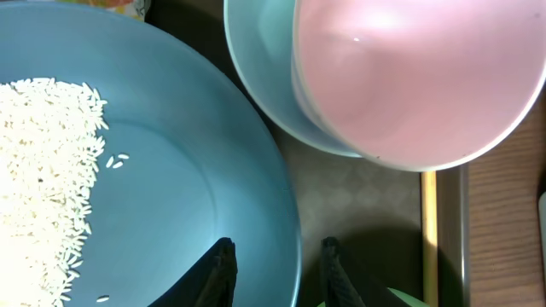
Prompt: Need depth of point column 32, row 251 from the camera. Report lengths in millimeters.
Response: Somewhere near 153 mm.

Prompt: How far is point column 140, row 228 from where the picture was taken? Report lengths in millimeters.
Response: Estimated at 159 mm.

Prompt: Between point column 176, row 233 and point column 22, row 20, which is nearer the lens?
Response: Point column 22, row 20 is nearer the lens.

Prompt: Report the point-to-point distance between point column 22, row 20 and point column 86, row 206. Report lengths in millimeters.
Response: Around 95 mm.

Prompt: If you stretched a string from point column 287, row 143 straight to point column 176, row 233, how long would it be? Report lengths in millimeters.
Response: Approximately 83 mm.

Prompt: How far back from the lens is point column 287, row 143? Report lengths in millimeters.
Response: It's roughly 164 mm from the lens.

